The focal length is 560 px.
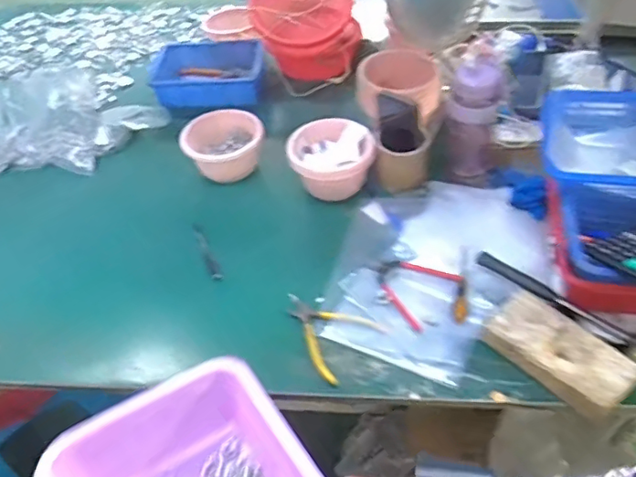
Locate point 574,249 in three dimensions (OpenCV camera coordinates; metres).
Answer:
(0.350, 0.015, 0.749)

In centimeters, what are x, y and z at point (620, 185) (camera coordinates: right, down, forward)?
(44.2, -7.7, 80.0)

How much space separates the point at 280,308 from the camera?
882 mm

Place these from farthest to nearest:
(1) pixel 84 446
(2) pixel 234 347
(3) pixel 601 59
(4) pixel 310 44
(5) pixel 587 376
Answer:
(4) pixel 310 44 → (3) pixel 601 59 → (2) pixel 234 347 → (5) pixel 587 376 → (1) pixel 84 446

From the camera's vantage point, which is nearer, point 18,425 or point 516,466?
point 516,466

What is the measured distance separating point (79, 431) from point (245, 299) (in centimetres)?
35.4

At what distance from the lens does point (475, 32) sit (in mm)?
1187

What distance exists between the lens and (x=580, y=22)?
124.4cm

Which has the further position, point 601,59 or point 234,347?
point 601,59

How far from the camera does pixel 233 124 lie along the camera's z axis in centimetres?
109.4

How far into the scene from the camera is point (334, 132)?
1.046 meters

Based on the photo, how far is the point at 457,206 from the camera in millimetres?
986

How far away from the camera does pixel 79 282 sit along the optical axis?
988 mm

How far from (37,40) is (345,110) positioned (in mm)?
907

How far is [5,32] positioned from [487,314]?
1.543m

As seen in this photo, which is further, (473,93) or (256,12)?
(256,12)

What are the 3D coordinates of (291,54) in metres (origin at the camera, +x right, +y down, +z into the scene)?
(-0.061, -0.427, 1.289)

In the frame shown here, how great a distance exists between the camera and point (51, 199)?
1.128m

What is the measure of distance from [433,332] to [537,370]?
154 millimetres

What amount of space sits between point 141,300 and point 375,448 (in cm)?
75.2

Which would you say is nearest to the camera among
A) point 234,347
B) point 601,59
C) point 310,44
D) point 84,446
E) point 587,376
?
point 84,446

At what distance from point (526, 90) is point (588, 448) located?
0.687 m

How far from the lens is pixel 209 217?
1.034 m
